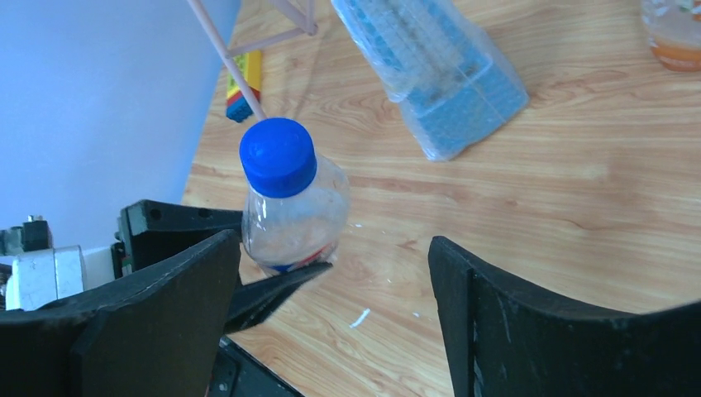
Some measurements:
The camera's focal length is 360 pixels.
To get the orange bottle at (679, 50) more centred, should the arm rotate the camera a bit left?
no
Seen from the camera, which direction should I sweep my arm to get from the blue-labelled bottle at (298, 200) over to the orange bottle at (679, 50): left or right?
right
